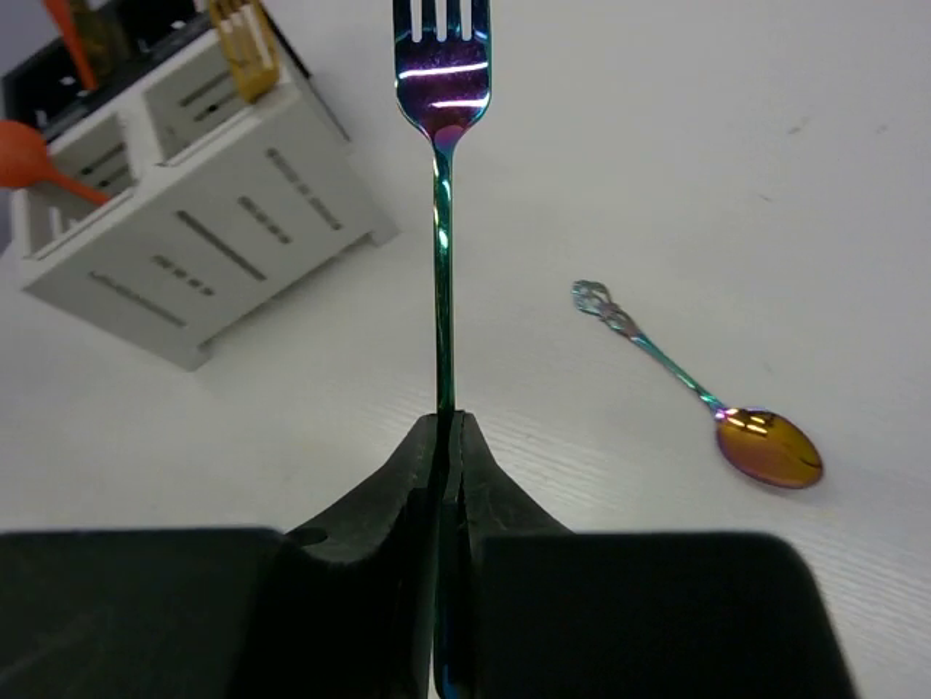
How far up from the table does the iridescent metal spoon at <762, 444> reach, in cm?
1.9 cm
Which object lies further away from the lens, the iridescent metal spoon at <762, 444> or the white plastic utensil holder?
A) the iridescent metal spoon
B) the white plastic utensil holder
B)
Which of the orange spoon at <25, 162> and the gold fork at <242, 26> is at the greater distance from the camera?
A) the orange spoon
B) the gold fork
A)
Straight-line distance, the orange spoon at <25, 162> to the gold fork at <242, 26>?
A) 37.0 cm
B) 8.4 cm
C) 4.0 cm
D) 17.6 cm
D)
